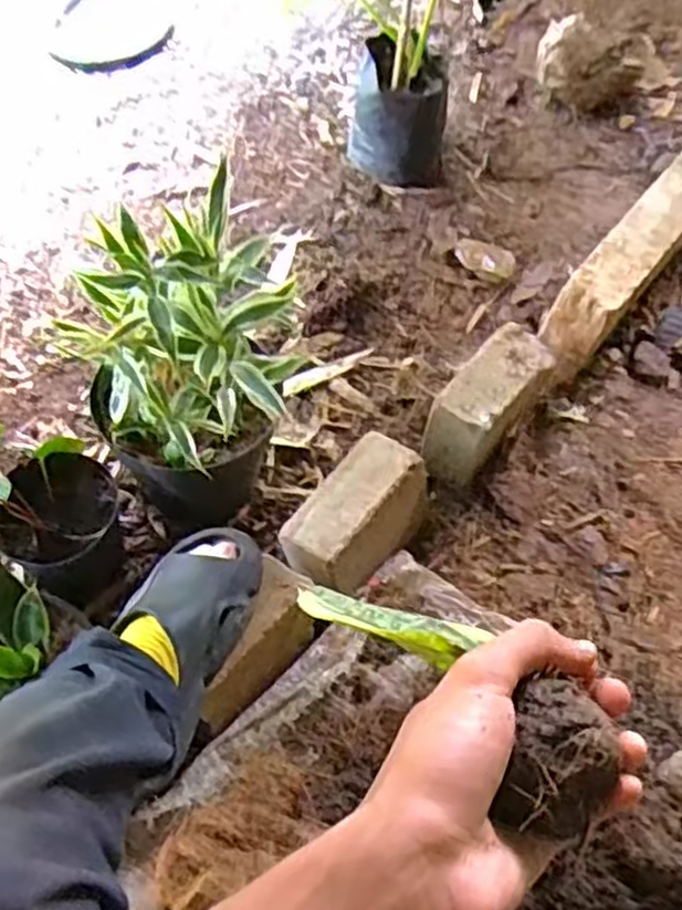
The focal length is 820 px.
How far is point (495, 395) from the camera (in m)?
1.002
